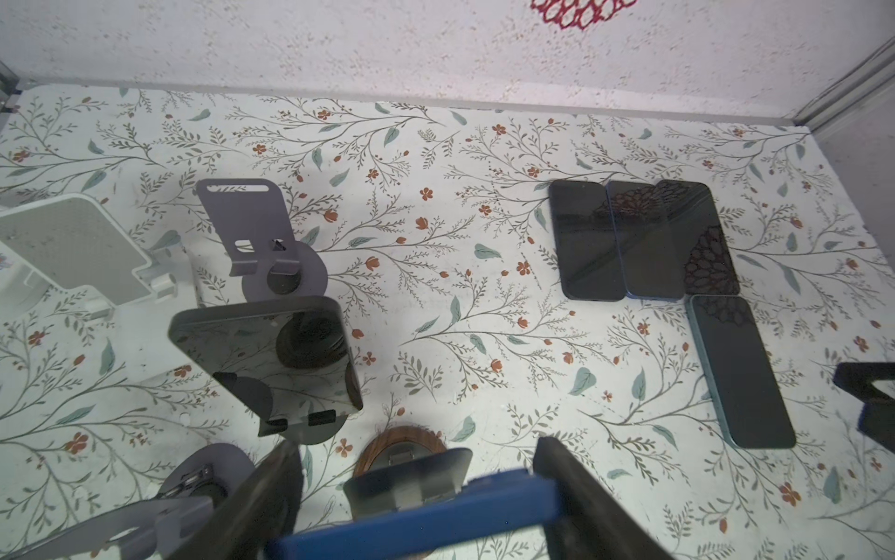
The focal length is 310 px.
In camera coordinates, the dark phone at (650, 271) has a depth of 35.5 cm.
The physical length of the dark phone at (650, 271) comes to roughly 14.3 cm.
